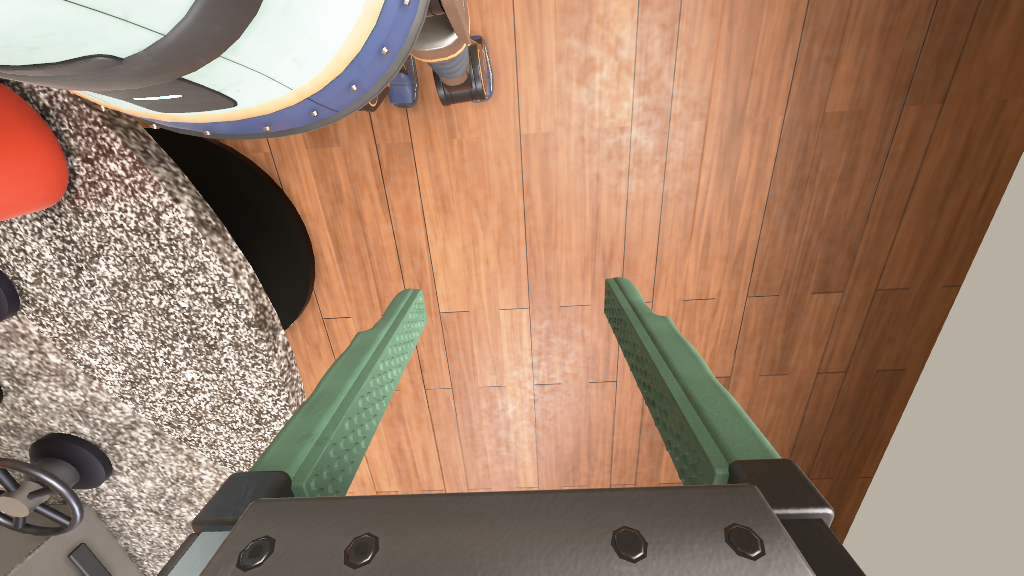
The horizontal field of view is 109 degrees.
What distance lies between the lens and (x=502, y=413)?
6.002ft

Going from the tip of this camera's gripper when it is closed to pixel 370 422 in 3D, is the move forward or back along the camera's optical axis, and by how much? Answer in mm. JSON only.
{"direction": "back", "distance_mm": 63}

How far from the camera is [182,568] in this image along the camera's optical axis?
0.195 ft

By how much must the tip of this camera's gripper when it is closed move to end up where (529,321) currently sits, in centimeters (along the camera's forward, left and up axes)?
(145.0, -7.6, -14.1)

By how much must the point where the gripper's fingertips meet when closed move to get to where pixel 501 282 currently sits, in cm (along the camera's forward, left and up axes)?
(137.7, 4.5, 2.8)

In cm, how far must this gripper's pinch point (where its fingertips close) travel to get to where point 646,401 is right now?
7.5

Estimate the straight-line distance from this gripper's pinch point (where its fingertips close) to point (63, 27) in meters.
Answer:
0.246

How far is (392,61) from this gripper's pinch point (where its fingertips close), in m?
0.290

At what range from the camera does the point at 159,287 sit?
60.9 cm

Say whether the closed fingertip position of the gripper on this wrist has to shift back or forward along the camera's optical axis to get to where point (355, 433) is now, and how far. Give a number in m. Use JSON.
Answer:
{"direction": "back", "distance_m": 0.072}

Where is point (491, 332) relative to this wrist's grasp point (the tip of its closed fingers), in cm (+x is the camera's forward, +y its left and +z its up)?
(147.6, 9.2, -19.2)

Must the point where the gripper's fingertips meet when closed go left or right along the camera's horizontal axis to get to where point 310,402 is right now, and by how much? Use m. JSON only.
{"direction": "left", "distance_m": 0.054}

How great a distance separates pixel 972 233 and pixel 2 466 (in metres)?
2.818

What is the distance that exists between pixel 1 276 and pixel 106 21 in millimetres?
762

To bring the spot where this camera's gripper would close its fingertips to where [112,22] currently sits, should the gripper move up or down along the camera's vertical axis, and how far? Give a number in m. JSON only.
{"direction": "up", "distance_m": 0.136}

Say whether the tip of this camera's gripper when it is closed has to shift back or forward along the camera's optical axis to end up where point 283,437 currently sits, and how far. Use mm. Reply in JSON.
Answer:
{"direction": "back", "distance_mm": 82}

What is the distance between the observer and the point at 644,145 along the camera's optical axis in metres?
1.321

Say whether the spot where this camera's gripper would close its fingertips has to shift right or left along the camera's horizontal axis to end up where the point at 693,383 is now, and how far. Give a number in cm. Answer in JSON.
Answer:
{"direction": "right", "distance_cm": 4.5}

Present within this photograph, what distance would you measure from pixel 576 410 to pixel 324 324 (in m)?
1.238

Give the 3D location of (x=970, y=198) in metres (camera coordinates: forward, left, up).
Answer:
(1.374, -1.699, 0.332)
